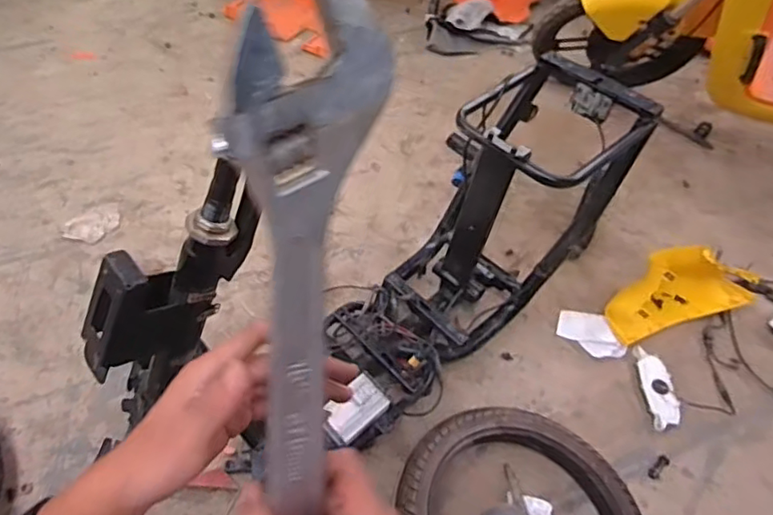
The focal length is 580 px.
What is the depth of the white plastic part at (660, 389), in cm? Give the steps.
Opposite edges: (639, 346), (668, 429)
True size ≈ 16.0 cm
Size in the image = √((668 - 639)² + (429 - 346)²) = 88 px
Depth = focal length · true size / size in the image = 580 · 16.0 / 88 = 105.5 cm
